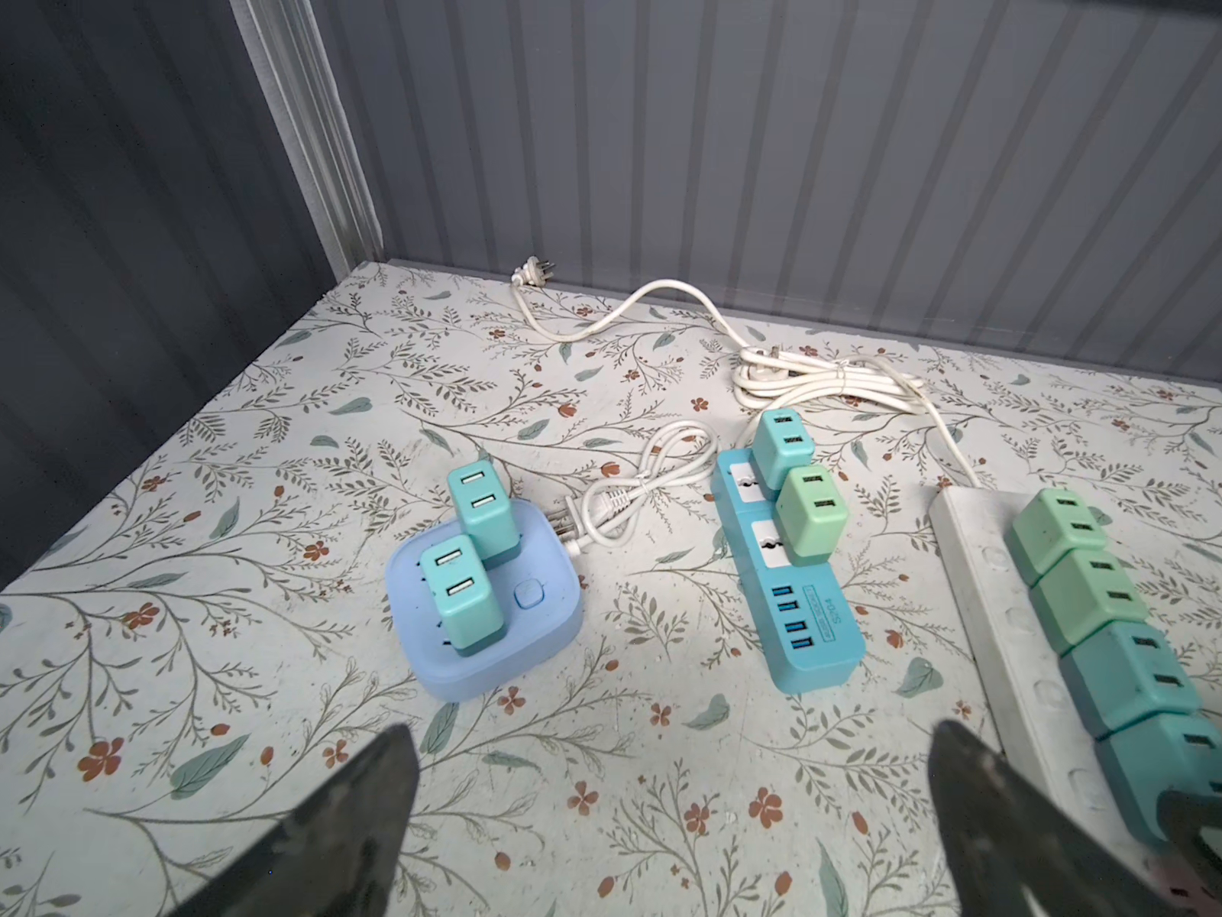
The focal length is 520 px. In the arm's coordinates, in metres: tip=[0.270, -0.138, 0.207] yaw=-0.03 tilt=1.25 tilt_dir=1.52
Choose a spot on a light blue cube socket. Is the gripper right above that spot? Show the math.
Light blue cube socket: pixel (1126, 679)
Where the gripper would land: (629, 908)
Error right in the picture ≈ 0.237 m
Error up in the picture ≈ 0.075 m
Picture right, in the arm's axes = (cos(yaw), sin(yaw)) = (cos(-0.03), sin(-0.03)) = (1.000, -0.030)
Picture up, in the arm's axes = (-sin(yaw), cos(yaw)) = (0.030, 1.000)
Move = error right * picture right + error up * picture up = 0.237 * (1.000, -0.030) + 0.075 * (0.030, 1.000) = (0.239, 0.068) m
Target = tip + move = (0.270, -0.138) + (0.239, 0.068) = (0.509, -0.070) m
Distance to move = sqrt(0.239^2 + 0.068^2) = 0.248 m
Lined up (within 0.02 m)? 0.248 >= 0.02, so no
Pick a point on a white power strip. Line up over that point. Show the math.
White power strip: pixel (1034, 714)
Where the gripper would land: (629, 908)
Error right in the picture ≈ 0.211 m
Error up in the picture ≈ 0.072 m
Picture right, in the arm's axes = (cos(yaw), sin(yaw)) = (cos(-0.03), sin(-0.03)) = (1.000, -0.030)
Picture up, in the arm's axes = (-sin(yaw), cos(yaw)) = (0.030, 1.000)
Move = error right * picture right + error up * picture up = 0.211 * (1.000, -0.030) + 0.072 * (0.030, 1.000) = (0.213, 0.066) m
Target = tip + move = (0.270, -0.138) + (0.213, 0.066) = (0.483, -0.072) m
Distance to move = sqrt(0.213^2 + 0.066^2) = 0.223 m
Lined up already (within 0.02 m)? 0.223 >= 0.02, so no
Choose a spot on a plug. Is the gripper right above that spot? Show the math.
Plug: pixel (484, 507)
Where the gripper would land: (629, 908)
Error right in the picture ≈ -0.089 m
Error up in the picture ≈ 0.149 m
Picture right, in the arm's axes = (cos(yaw), sin(yaw)) = (cos(-0.03), sin(-0.03)) = (1.000, -0.030)
Picture up, in the arm's axes = (-sin(yaw), cos(yaw)) = (0.030, 1.000)
Move = error right * picture right + error up * picture up = -0.089 * (1.000, -0.030) + 0.149 * (0.030, 1.000) = (-0.085, 0.152) m
Target = tip + move = (0.270, -0.138) + (-0.085, 0.152) = (0.185, 0.014) m
Distance to move = sqrt((-0.085)^2 + 0.152^2) = 0.174 m
Lined up (within 0.02 m)? 0.174 >= 0.02, so no
